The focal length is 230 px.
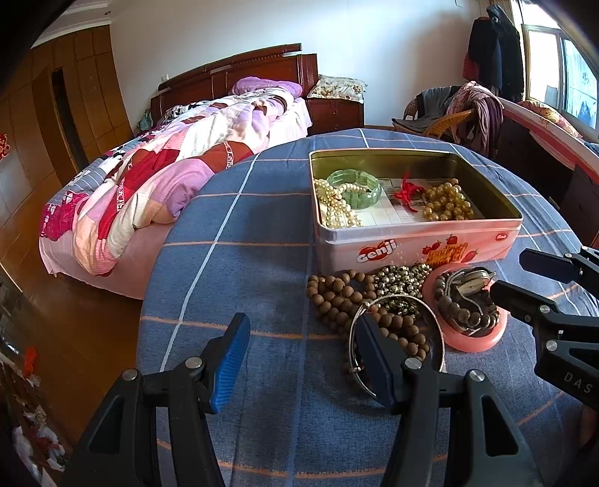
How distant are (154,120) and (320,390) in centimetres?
319.8

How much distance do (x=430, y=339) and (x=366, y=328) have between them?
62mm

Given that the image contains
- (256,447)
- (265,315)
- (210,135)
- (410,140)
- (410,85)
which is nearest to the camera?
(256,447)

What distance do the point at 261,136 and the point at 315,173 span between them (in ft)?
2.15

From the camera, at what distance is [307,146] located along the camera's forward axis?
34.6 centimetres

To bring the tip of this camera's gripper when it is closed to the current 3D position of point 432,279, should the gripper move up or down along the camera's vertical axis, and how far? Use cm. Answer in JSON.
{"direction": "up", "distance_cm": 1.9}

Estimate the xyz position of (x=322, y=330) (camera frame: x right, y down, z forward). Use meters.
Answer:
(0.013, 0.046, 0.142)

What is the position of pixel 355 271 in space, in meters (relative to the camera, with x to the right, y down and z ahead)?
(0.039, 0.010, 0.164)

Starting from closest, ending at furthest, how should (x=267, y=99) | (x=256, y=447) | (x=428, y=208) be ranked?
(x=256, y=447) < (x=428, y=208) < (x=267, y=99)

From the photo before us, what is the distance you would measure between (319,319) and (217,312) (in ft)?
0.23

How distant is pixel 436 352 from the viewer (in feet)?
0.38

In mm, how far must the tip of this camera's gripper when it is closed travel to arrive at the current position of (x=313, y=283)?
25

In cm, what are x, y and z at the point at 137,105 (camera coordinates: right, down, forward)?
(-227.9, -212.1, 202.3)

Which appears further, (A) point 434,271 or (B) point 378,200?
(B) point 378,200

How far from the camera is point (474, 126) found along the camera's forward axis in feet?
2.51

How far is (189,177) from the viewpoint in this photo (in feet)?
1.63

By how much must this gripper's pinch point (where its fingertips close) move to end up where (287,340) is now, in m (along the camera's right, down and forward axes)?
(-0.009, 0.016, 0.007)

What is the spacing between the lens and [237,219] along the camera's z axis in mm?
232

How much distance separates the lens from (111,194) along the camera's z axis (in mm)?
583

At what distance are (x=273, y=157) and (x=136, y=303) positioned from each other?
3.200ft

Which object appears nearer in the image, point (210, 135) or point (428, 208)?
point (428, 208)

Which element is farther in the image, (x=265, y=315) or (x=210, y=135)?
(x=210, y=135)

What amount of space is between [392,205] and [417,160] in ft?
0.27

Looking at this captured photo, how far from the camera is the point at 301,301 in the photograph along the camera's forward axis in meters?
0.16

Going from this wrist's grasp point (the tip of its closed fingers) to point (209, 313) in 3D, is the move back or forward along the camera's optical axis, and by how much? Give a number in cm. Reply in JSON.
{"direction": "forward", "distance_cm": 2.1}

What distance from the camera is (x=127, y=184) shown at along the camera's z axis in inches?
22.94

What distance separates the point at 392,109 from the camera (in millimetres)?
1946
